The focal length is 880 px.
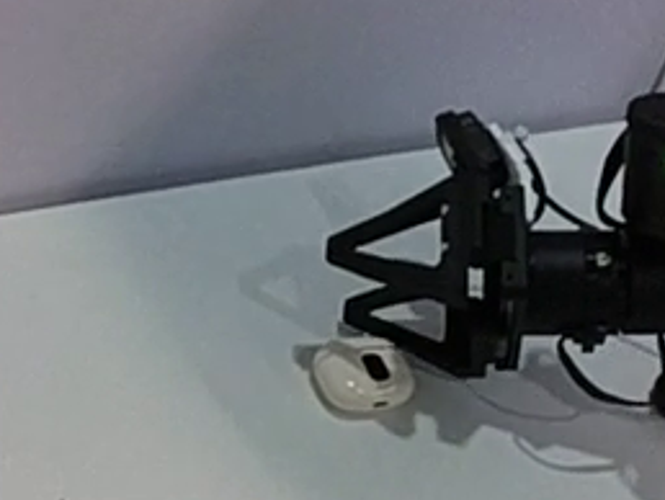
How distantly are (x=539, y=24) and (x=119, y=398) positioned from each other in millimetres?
506

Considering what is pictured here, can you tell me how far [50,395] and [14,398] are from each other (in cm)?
1.9

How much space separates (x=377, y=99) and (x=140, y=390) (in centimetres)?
32.8

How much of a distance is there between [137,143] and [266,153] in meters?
0.114

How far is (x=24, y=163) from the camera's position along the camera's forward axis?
0.508m

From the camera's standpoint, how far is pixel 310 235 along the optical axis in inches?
23.34

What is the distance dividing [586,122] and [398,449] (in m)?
0.570

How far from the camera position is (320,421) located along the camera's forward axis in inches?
18.25

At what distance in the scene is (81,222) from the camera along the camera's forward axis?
531 mm

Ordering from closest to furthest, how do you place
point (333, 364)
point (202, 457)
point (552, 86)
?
point (202, 457), point (333, 364), point (552, 86)

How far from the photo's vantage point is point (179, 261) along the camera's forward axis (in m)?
0.531

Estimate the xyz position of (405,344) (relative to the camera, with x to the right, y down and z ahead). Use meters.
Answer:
(0.042, 0.053, 0.498)

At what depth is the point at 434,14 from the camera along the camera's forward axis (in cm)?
65.1

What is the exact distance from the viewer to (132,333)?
18.54 inches

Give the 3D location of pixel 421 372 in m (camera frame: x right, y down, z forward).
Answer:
(0.053, 0.072, 0.516)

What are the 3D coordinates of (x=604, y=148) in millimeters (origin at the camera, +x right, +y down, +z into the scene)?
(277, -102, 863)

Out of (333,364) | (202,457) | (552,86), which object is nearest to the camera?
(202,457)

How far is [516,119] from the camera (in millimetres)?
819

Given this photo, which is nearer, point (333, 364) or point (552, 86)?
point (333, 364)

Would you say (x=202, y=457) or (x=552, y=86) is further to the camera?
(x=552, y=86)

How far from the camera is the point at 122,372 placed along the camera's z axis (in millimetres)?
448

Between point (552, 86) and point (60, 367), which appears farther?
point (552, 86)

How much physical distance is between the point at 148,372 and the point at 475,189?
194mm
